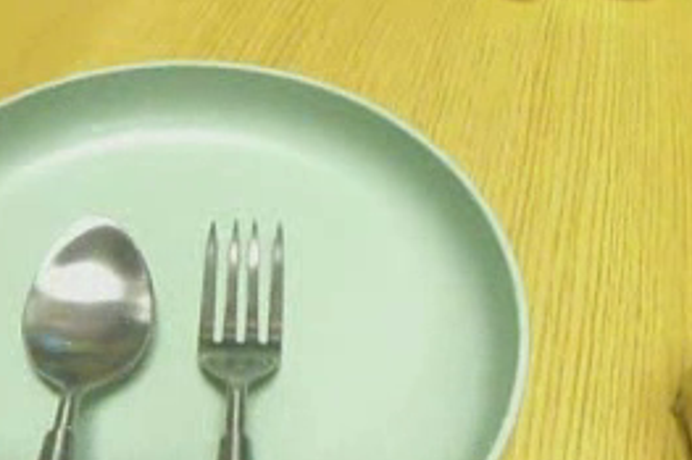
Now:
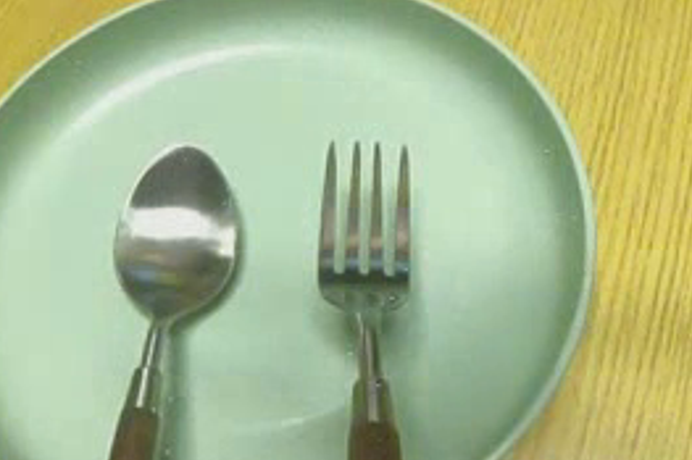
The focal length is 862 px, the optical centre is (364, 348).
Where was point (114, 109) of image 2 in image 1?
[28, 181]
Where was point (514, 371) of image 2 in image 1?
[449, 445]
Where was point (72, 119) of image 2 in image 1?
out of view
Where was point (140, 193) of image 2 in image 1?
[55, 263]
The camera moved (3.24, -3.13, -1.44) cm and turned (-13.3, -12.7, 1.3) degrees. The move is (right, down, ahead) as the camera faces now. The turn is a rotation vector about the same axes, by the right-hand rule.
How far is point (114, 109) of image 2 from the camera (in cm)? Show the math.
Match in image 1: (28, 181)
Lens distortion: too large to triangulate
Depth by eye ≈ 28.7 cm
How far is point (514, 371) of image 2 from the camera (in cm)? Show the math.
Match in image 1: (449, 445)
Lens distortion: too large to triangulate
Depth by eye ≈ 23.4 cm
